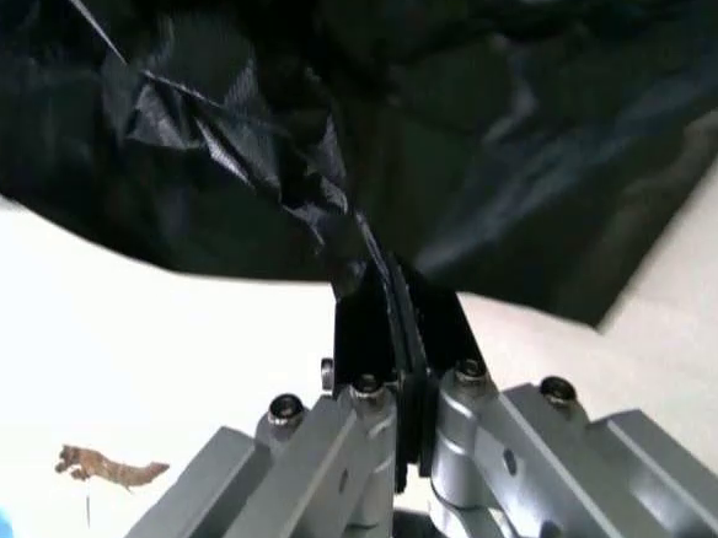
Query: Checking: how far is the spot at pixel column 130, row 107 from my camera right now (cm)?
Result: Approx. 22.5 centimetres
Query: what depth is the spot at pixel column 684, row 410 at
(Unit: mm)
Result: Approx. 396 millimetres
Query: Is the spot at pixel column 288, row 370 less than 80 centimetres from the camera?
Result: Yes
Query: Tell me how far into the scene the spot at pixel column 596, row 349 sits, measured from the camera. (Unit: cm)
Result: Approx. 34.5 centimetres
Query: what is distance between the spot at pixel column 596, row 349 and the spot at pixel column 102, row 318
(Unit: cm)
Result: Approx. 42.8 centimetres
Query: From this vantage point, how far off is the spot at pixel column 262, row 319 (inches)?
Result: Approx. 13.1 inches
